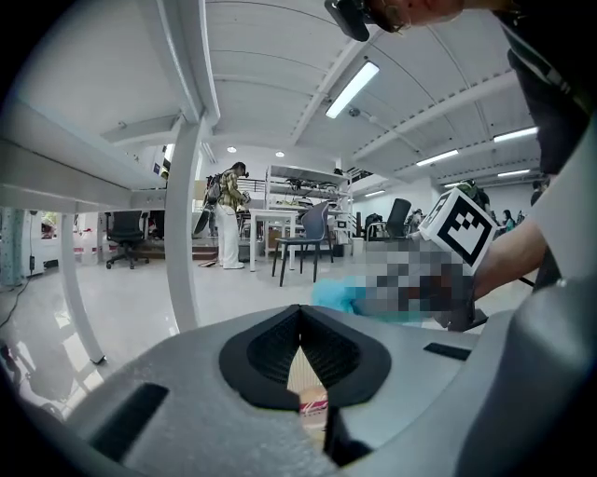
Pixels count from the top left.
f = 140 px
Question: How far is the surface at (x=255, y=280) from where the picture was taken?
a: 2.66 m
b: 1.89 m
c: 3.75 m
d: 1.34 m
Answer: d

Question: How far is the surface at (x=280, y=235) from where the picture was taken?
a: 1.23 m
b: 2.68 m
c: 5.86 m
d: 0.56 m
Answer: b

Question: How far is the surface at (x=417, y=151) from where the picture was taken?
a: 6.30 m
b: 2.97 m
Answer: b

